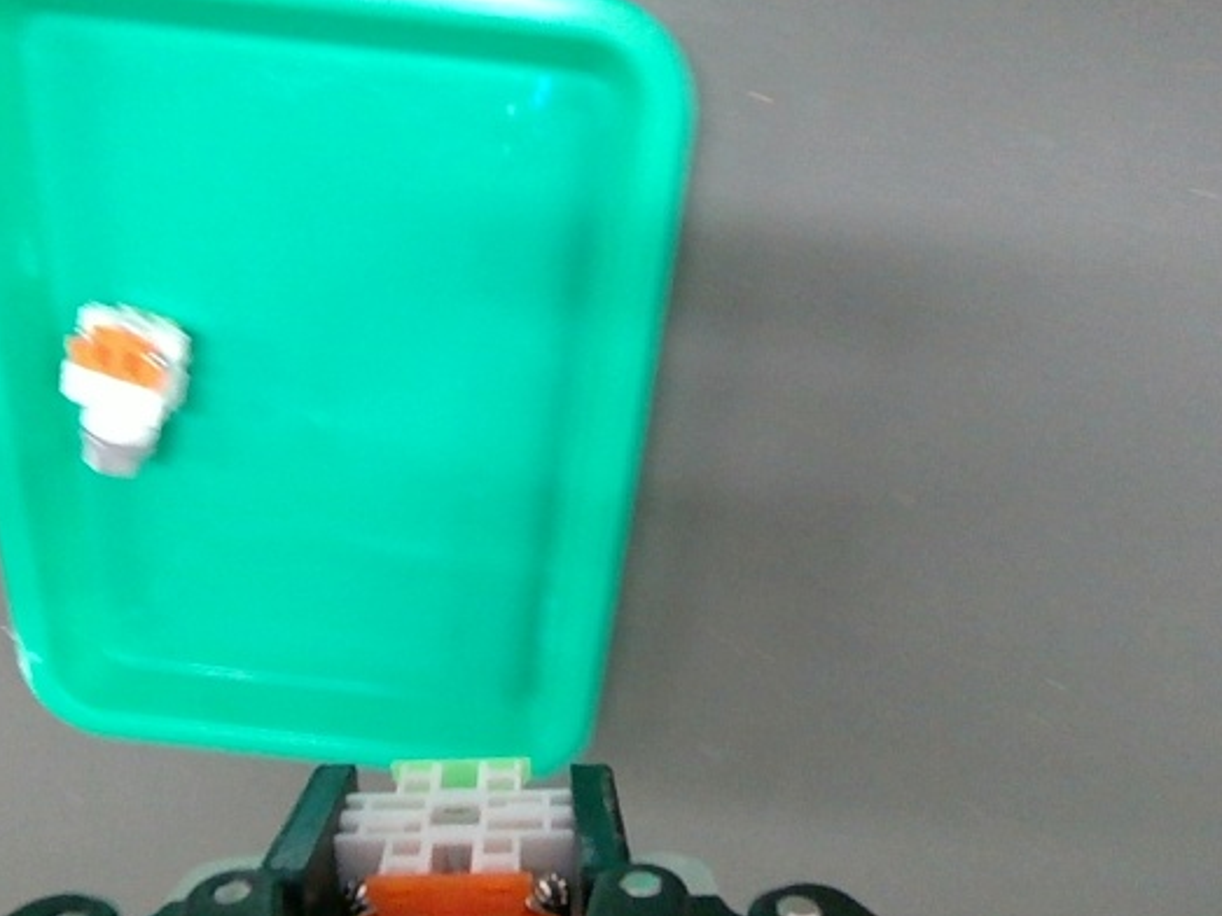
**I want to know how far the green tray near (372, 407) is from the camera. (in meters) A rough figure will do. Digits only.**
0.38

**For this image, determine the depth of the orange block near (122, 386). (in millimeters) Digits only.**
352

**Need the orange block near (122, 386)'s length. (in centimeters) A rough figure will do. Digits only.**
7

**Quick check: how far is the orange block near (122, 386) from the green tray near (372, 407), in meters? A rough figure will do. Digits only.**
0.10

